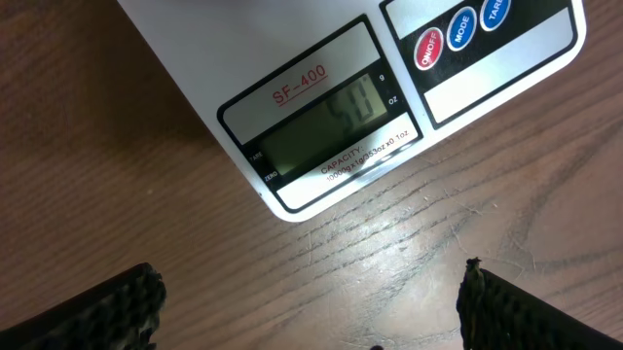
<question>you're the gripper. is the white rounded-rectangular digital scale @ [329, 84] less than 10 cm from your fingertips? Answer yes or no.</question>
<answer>Yes.</answer>
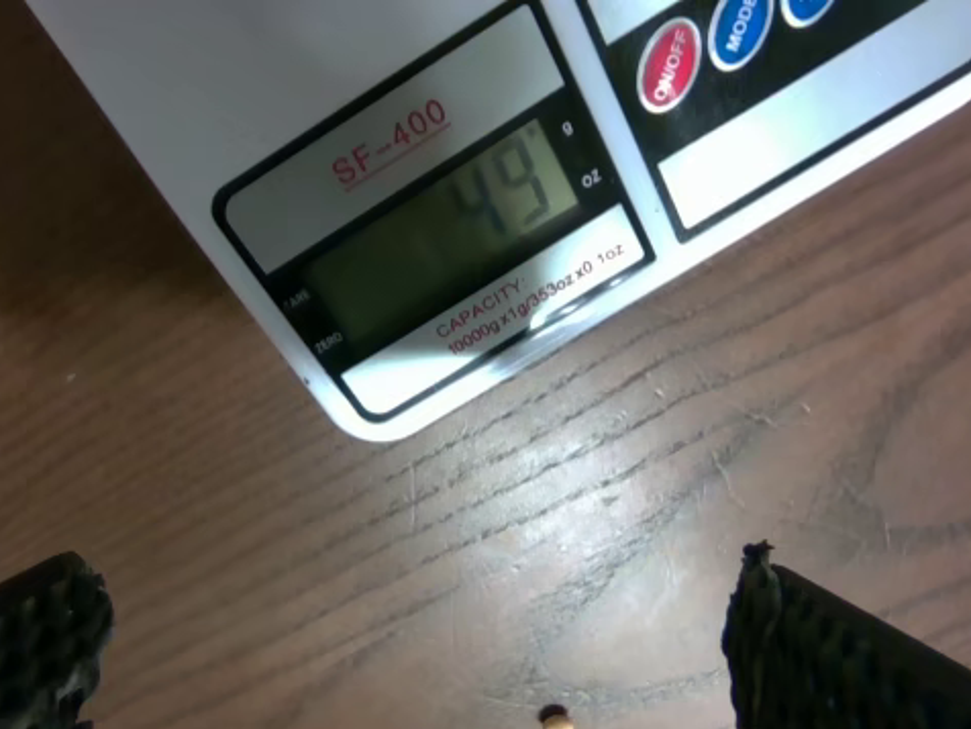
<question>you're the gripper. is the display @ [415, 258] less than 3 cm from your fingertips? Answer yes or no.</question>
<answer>No.</answer>
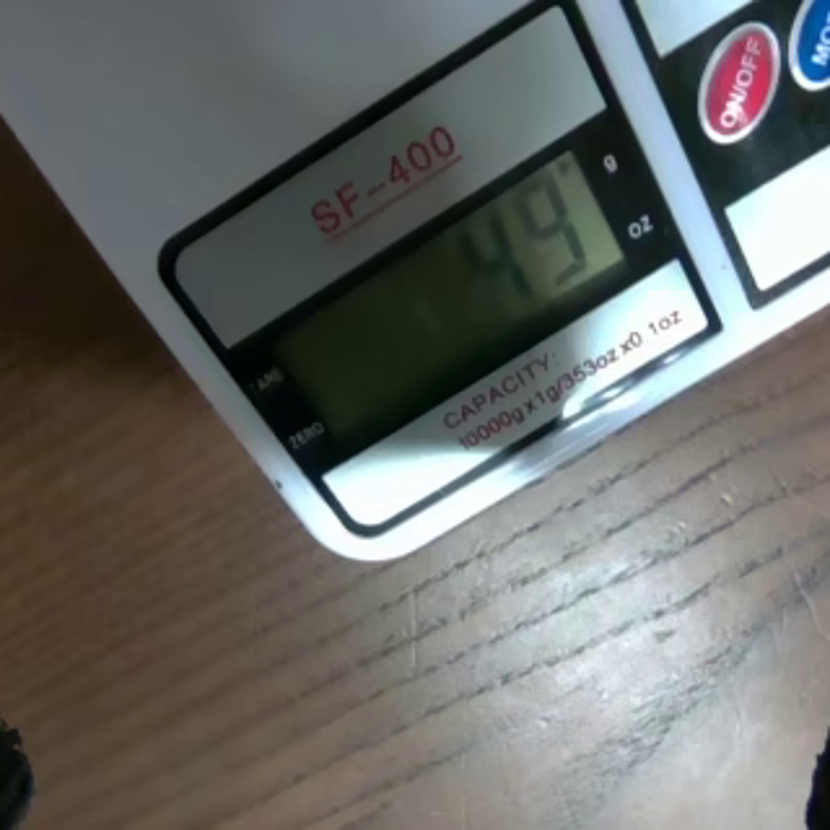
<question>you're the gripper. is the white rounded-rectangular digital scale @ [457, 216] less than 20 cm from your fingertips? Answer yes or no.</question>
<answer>Yes.</answer>
